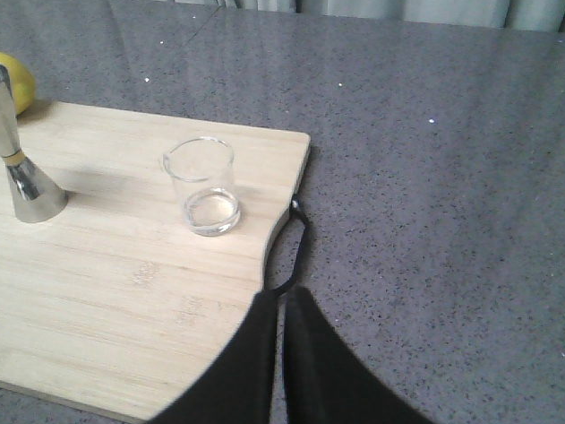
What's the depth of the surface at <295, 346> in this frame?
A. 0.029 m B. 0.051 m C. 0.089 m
C
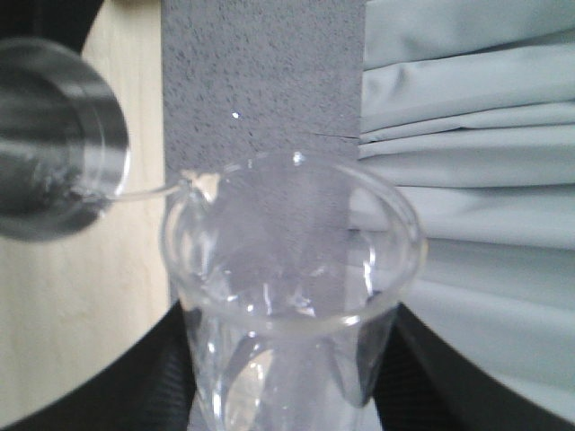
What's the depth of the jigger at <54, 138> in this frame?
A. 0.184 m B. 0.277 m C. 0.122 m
C
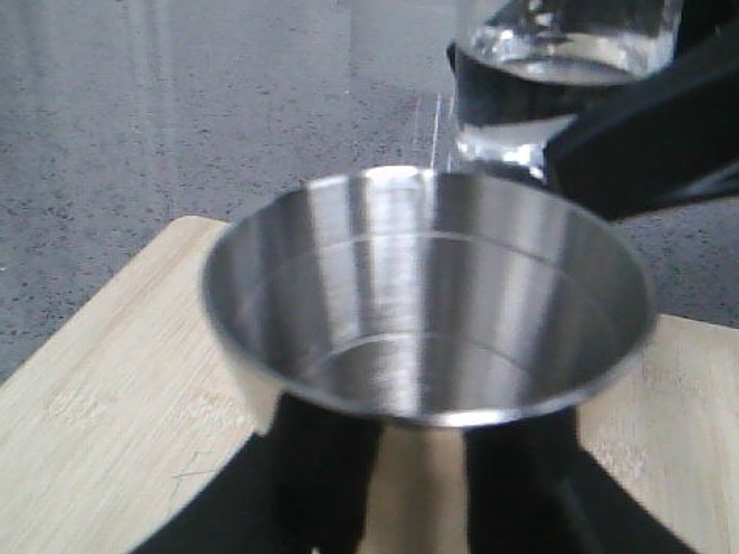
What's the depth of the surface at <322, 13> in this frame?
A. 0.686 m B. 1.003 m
A
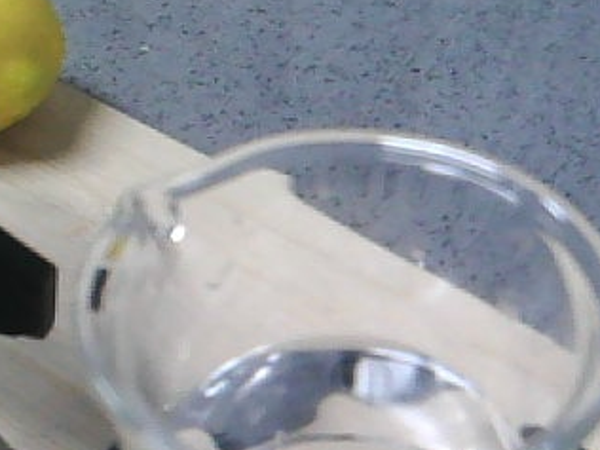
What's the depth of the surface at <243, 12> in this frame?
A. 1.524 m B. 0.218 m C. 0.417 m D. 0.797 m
C
